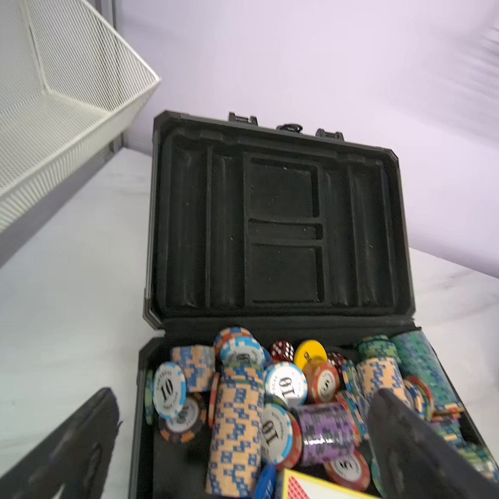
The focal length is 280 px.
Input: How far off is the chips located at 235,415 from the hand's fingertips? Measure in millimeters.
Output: About 150 millimeters.
